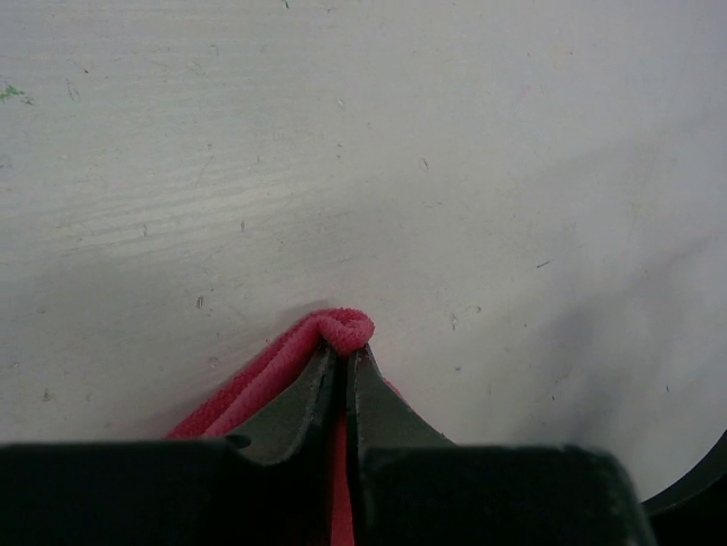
real distance the towel at (341, 330) to point (546, 98)	16.7cm
real distance point (705, 222) to point (704, 242)	1.5cm
real distance point (648, 56) to point (332, 68)	22.5cm
real distance point (525, 226) to point (373, 182)	8.5cm
the towel at (341, 330) observed depth	13.4cm
distance from camera to point (373, 182)	16.6cm
point (525, 226) depth value	20.9cm
point (332, 68) z distance from camera	15.8cm
